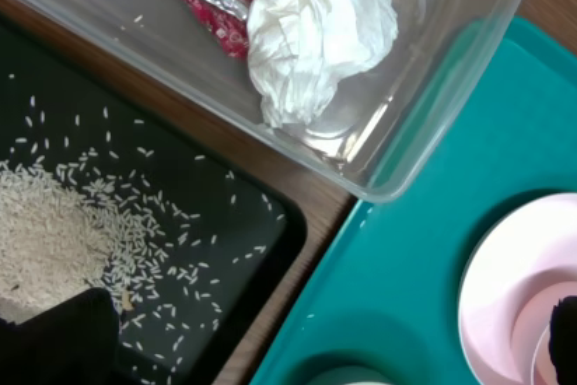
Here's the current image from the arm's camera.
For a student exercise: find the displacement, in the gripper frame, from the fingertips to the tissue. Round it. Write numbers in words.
Left by one centimetre, up by two centimetres, forward by twenty-three centimetres.

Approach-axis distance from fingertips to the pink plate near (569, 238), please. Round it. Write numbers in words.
Twenty-four centimetres.

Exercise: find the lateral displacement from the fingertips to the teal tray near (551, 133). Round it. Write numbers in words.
Right by eighteen centimetres.

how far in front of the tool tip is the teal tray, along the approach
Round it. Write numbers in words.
Twenty-eight centimetres.

